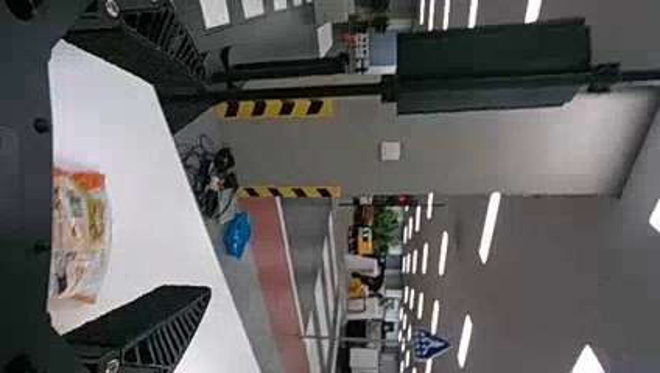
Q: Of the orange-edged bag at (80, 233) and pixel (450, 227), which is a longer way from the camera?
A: Pixel (450, 227)
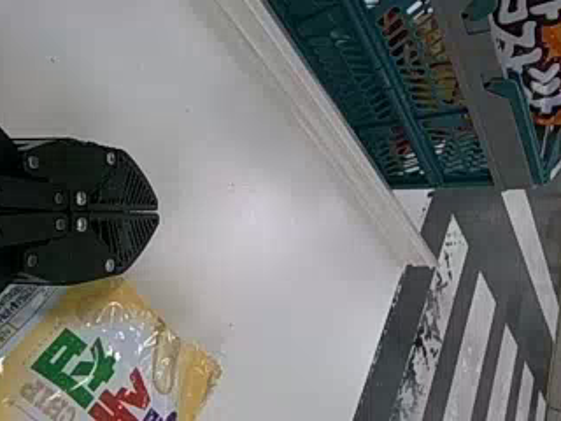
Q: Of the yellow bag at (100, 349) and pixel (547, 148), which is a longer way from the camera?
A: Pixel (547, 148)
